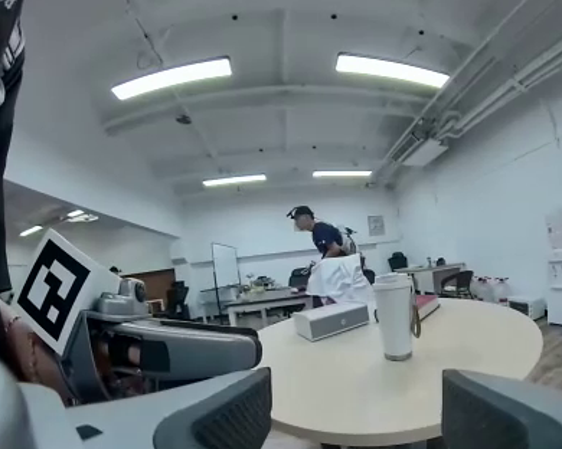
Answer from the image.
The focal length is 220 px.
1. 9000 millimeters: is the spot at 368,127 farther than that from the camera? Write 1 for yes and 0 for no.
0
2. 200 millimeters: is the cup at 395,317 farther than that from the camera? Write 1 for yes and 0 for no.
1
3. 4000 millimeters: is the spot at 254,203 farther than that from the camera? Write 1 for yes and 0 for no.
1
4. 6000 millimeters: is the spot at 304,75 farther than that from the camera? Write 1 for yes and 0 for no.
0
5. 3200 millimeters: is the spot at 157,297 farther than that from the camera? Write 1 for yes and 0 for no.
1
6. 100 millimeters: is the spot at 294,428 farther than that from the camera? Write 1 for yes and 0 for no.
1
